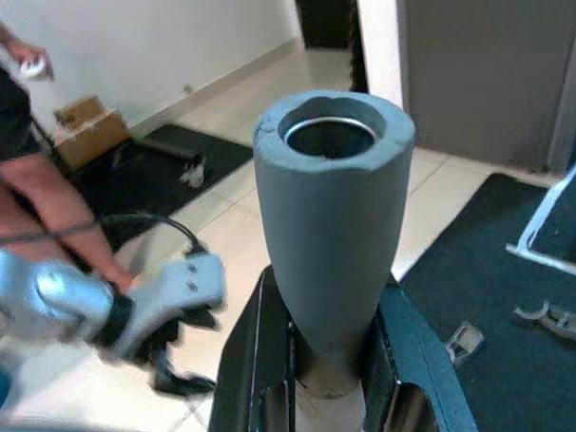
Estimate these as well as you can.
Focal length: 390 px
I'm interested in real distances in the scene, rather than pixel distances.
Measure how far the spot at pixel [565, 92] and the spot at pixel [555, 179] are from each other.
roughly 26.7 centimetres
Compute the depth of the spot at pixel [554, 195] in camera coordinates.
roughly 111.2 centimetres
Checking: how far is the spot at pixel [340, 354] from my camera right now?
roughly 7.6 centimetres
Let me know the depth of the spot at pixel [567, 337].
roughly 82.5 centimetres
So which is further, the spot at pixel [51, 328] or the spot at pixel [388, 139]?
the spot at pixel [51, 328]
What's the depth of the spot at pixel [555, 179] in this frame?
roughly 116.0 centimetres
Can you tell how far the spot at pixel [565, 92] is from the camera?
roughly 102.7 centimetres
